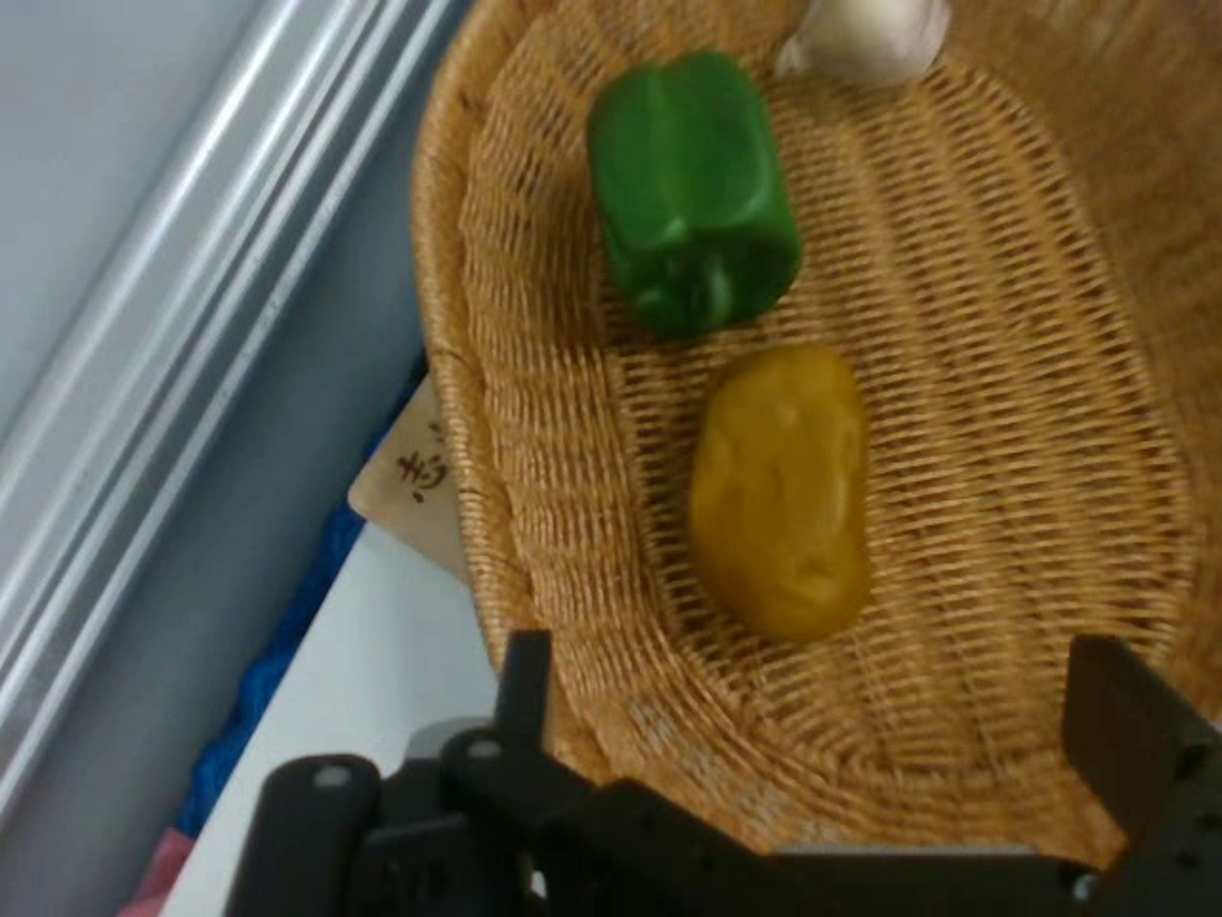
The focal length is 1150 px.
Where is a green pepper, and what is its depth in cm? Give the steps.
Position in the image: (701, 243)
Endpoints: (654, 65), (723, 325)
Size in the image = √((723 - 654)² + (325 - 65)²) = 269 px
Physical size ≈ 9.0 cm
Depth = focal length × physical size / size in the image = 1150 × 9.0 / 269 = 38.5 cm
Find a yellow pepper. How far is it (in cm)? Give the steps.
Position in the image: (778, 472)
Endpoints: (774, 350), (782, 639)
Size in the image = √((782 - 774)² + (639 - 350)²) = 289 px
Physical size ≈ 9.1 cm
Depth = focal length × physical size / size in the image = 1150 × 9.1 / 289 = 36.2 cm
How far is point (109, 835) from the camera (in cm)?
60.6
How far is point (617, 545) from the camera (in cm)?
39.8
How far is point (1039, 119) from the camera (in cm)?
42.2
